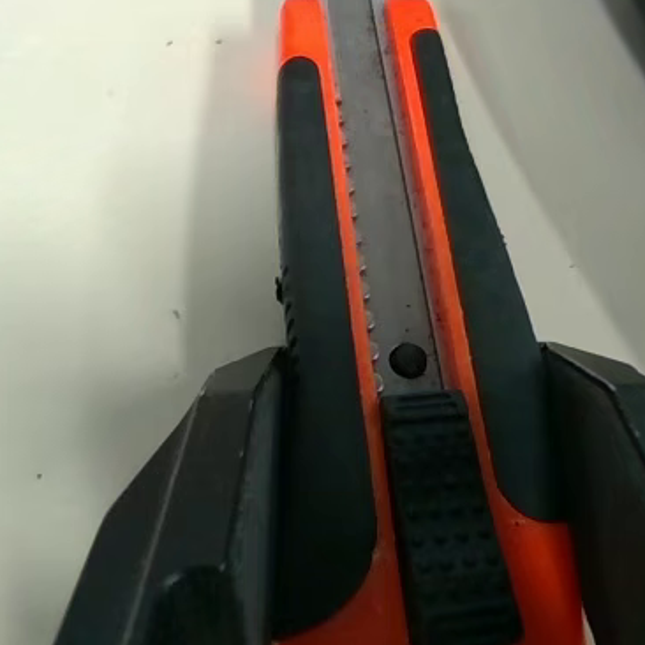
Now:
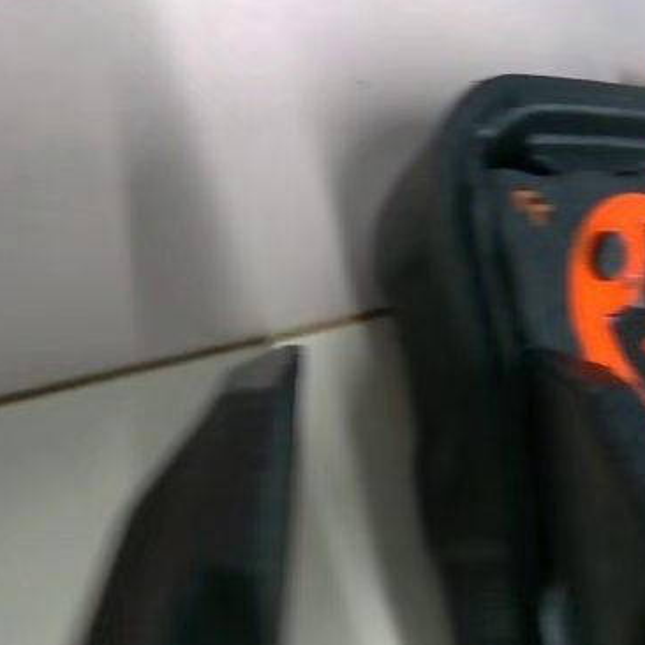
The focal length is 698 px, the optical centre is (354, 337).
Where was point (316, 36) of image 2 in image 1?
out of view
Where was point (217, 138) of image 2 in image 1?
out of view
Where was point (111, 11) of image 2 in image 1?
out of view
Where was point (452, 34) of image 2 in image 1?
out of view
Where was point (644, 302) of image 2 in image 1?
out of view
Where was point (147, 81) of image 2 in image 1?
out of view
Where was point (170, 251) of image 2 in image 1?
out of view
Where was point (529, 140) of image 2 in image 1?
out of view
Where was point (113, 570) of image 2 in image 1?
on the gripper
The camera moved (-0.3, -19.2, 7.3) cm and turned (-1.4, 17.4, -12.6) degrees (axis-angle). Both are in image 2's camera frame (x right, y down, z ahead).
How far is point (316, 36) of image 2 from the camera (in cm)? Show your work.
Match in image 1: out of view, so can't triangulate
Depth by eye ≈ 13.3 cm
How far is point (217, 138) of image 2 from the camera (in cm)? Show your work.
Match in image 1: out of view, so can't triangulate
Depth by eye ≈ 11.8 cm
